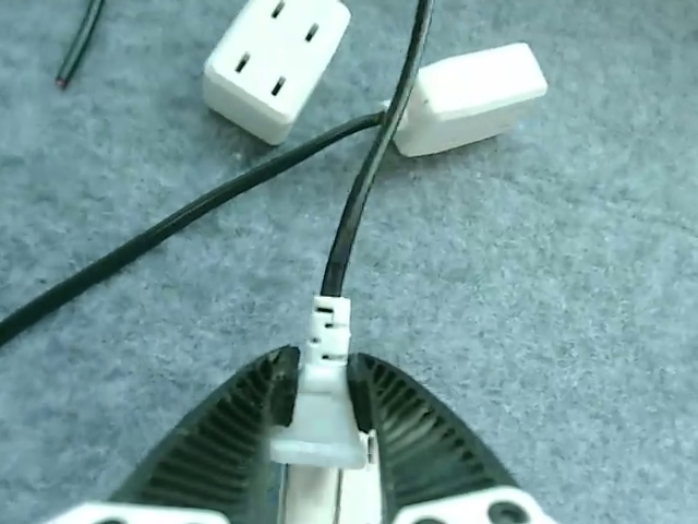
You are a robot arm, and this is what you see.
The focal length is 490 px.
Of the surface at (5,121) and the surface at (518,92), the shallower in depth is the surface at (5,121).
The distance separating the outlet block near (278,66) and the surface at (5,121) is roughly 78 mm.
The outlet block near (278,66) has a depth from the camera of 144 mm.
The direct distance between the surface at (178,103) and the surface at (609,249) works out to 166 mm.
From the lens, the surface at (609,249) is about 194 mm away.
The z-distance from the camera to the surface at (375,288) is 161 mm.
